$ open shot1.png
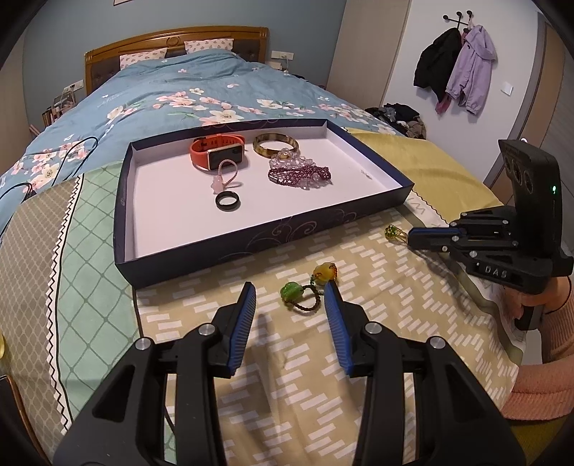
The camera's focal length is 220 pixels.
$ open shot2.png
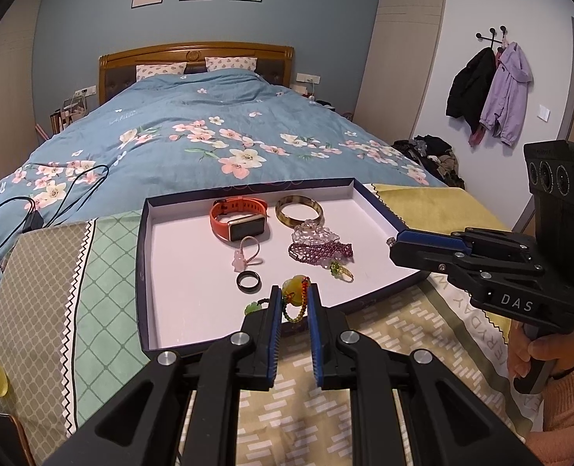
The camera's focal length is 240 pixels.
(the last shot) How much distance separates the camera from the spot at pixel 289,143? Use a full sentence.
The spot at pixel 289,143 has a depth from the camera of 82.0 cm.
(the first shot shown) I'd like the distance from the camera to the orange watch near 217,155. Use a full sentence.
The orange watch near 217,155 appears at a camera distance of 21.8 cm.
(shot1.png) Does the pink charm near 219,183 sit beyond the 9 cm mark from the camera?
Yep.
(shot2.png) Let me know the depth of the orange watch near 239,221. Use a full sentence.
The camera sees the orange watch near 239,221 at a depth of 24.5 cm.
